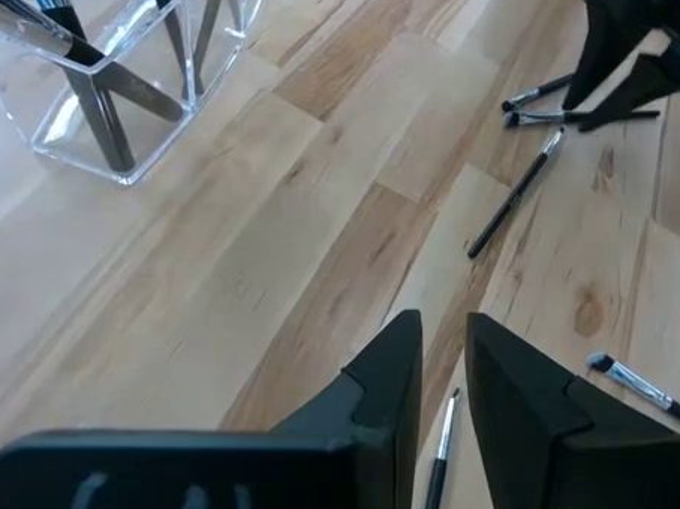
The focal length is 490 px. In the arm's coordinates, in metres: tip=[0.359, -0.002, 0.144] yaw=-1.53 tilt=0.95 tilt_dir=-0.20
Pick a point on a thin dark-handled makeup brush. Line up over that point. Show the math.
Thin dark-handled makeup brush: at (602, 363)
Spot straight below the gripper: (336, 446)
Offset right in the image ≈ 0.148 m
Offset up in the image ≈ 0.051 m
Image right, in the arm's axes = (cos(yaw), sin(yaw)) = (cos(-1.53), sin(-1.53)) = (0.041, -0.999)
Image up, in the arm's axes = (-sin(yaw), cos(yaw)) = (0.999, 0.041)
Move = offset right × image right + offset up × image up = 0.148 × (0.041, -0.999) + 0.051 × (0.999, 0.041) = (0.057, -0.146) m
New position = tip + move = (0.359, -0.002) + (0.057, -0.146) = (0.416, -0.148) m
Length of the move = √(0.057² + (-0.146)²) = 0.157 m
Lined up already (within 0.02 m)? 0.157 ≥ 0.02, so no
